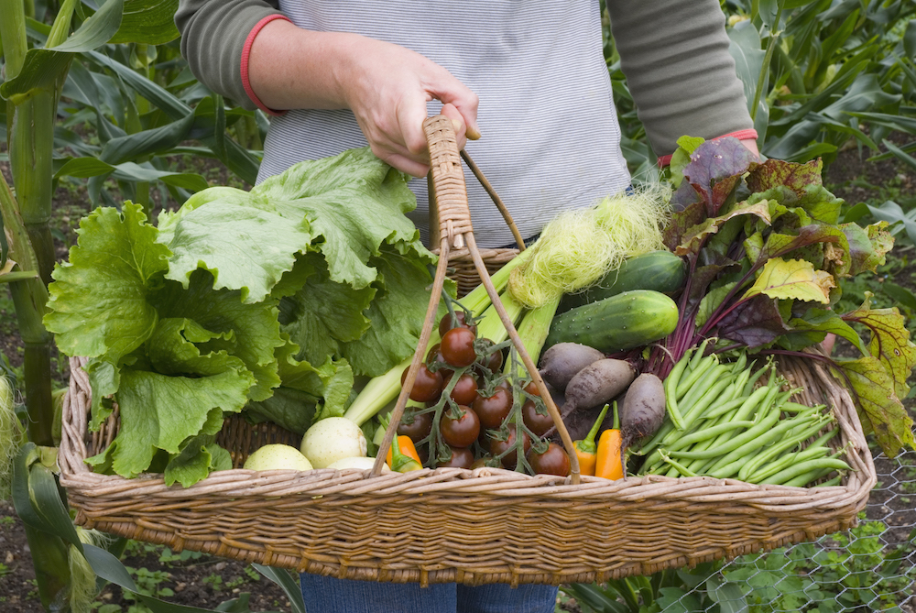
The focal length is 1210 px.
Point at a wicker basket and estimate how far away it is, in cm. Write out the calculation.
Pixel: (460, 498)
Opposite edges: (64, 481), (866, 498)
Apparent size = √((866 - 64)² + (498 - 481)²) = 802 px
Physical size ≈ 56.0 cm
Distance = focal length · physical size / apparent size = 1210 · 56.0 / 802 = 84.5 cm
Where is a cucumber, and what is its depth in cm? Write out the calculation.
Pixel: (616, 322)
Opposite edges: (547, 335), (677, 311)
Apparent size = √((677 - 547)² + (335 - 311)²) = 132 px
Physical size ≈ 11.0 cm
Distance = focal length · physical size / apparent size = 1210 · 11.0 / 132 = 100.8 cm
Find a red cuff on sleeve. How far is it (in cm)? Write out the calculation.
Pixel: (245, 62)
Opposite edges: (257, 107), (258, 21)
Apparent size = √((258 - 257)² + (107 - 21)²) = 86 px
Physical size ≈ 6.9 cm
Distance = focal length · physical size / apparent size = 1210 · 6.9 / 86 = 97.1 cm
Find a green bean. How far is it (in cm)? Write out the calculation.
Pixel: (745, 451)
Opposite edges: (711, 475), (790, 421)
Apparent size = √((790 - 711)² + (475 - 421)²) = 96 px
Physical size ≈ 7.6 cm
Distance = focal length · physical size / apparent size = 1210 · 7.6 / 96 = 95.8 cm
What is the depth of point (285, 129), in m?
1.051
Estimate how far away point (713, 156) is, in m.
1.035
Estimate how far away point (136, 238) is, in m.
0.853
